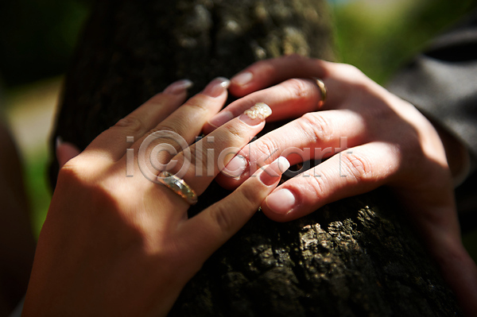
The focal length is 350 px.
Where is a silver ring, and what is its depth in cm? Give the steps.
Pixel: (178, 187)
Endpoints: (160, 173), (196, 201)
Apparent span = √((196 - 160)² + (201 - 173)²) = 46 px
True span ≈ 1.9 cm
Depth = focal length × true span / apparent span = 350 × 1.9 / 46 = 14.5 cm
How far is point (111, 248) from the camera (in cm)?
13.8
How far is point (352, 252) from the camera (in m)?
0.150
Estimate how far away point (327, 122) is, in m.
0.165
